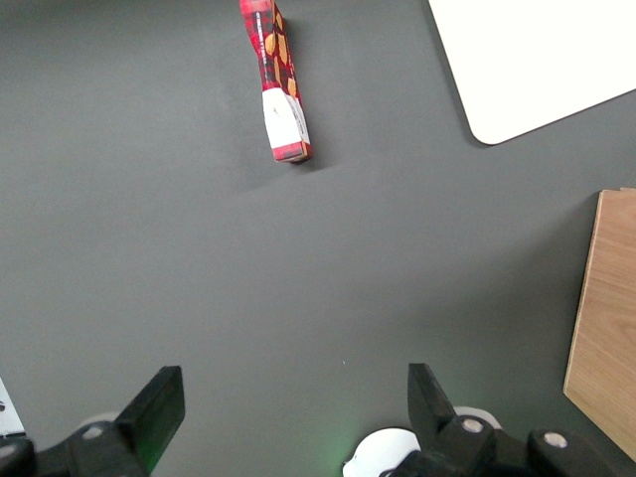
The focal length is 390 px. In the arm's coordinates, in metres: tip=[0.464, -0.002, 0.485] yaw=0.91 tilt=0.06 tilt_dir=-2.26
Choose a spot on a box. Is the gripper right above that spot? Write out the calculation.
Box: pixel (279, 84)
Going straight down, the gripper lands at: (328, 227)
Offset right in the picture ≈ -0.059 m
Offset up in the picture ≈ 0.203 m
Picture right, in the arm's axes = (cos(yaw), sin(yaw)) = (cos(0.91), sin(0.91)) = (0.614, 0.790)
Picture up, in the arm's axes = (-sin(yaw), cos(yaw)) = (-0.790, 0.614)
Move = offset right * picture right + offset up * picture up = -0.059 * (0.614, 0.790) + 0.203 * (-0.790, 0.614) = (-0.197, 0.078) m
New position = tip + move = (0.464, -0.002) + (-0.197, 0.078) = (0.267, 0.076) m
Distance to move = sqrt((-0.197)^2 + 0.078^2) = 0.212 m
Lined up (within 0.02 m)? 0.212 >= 0.02, so no
